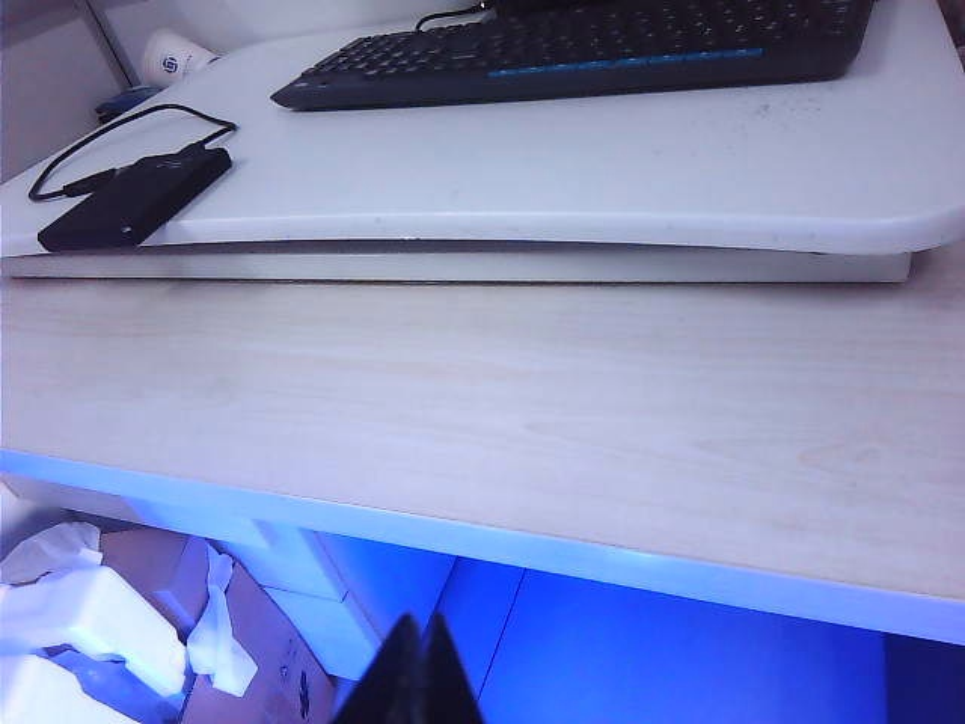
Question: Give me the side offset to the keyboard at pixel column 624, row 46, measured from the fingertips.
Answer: Right by 8.7 centimetres

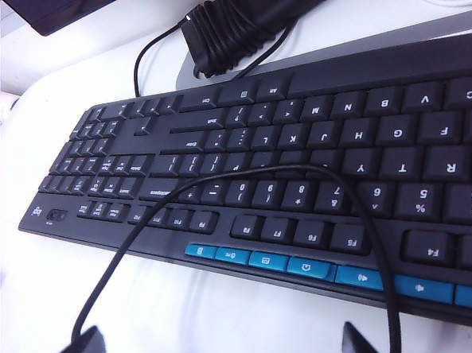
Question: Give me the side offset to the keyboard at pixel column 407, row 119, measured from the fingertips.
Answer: Right by 7.9 centimetres

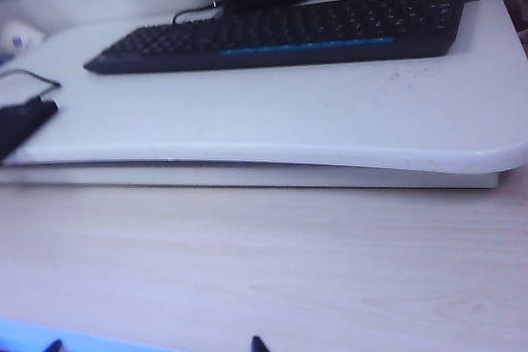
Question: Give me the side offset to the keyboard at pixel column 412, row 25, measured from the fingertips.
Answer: Right by 19.2 centimetres

